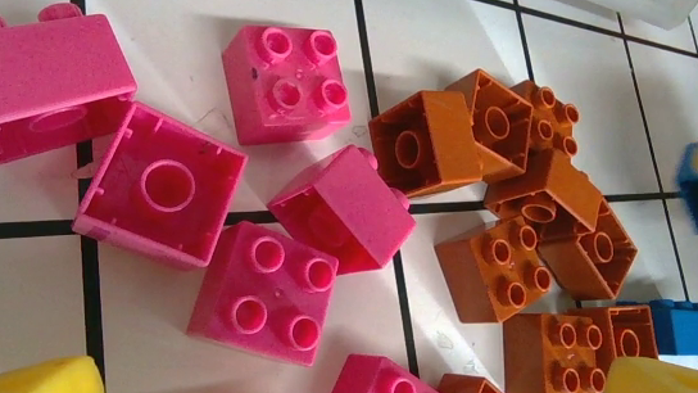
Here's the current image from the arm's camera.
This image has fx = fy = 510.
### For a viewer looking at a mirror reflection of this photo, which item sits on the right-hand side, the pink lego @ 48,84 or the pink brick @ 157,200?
The pink lego

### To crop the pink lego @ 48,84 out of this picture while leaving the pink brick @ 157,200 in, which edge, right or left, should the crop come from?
Left

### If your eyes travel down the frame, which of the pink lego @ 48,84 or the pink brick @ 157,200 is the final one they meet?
The pink brick

